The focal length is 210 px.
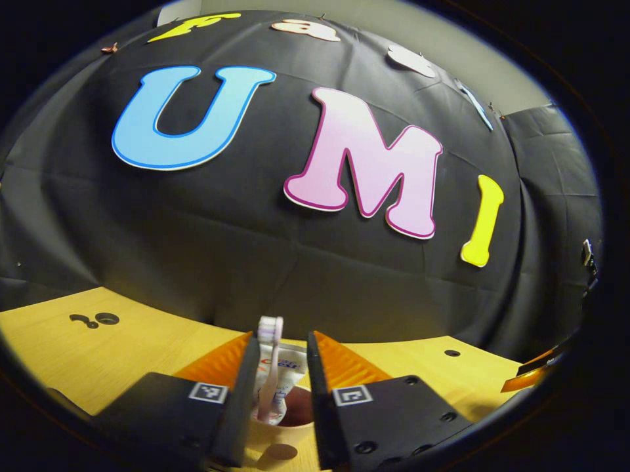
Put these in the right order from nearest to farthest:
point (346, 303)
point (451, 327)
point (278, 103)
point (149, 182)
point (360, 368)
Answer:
point (360, 368) < point (149, 182) < point (278, 103) < point (346, 303) < point (451, 327)

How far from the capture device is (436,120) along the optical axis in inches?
17.22

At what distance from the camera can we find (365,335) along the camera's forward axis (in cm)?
45.7

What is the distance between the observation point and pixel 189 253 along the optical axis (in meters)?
0.347

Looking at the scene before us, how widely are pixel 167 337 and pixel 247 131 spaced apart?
18.02 inches

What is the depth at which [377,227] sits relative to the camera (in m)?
0.413

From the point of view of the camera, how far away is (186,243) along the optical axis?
1.121 ft

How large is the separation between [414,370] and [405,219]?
14.81 inches

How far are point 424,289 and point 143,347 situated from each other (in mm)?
616

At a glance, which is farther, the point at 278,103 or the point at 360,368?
the point at 278,103

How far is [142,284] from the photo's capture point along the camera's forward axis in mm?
335

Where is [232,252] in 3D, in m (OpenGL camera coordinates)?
(-0.151, -0.035, -0.364)

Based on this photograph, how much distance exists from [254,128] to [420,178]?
37.2 cm

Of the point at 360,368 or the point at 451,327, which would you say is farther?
the point at 451,327

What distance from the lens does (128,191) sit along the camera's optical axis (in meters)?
0.287

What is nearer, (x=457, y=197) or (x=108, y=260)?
(x=108, y=260)

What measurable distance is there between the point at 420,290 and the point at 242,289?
0.422m

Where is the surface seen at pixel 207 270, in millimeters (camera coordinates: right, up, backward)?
(-206, -75, -360)

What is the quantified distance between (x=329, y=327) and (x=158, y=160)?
528mm

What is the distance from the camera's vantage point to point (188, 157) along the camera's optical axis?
30.1 cm

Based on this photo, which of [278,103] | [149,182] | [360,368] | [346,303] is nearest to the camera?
[360,368]

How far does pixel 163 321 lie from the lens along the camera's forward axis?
317 millimetres

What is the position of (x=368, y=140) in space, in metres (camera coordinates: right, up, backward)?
(0.116, 0.221, -0.383)
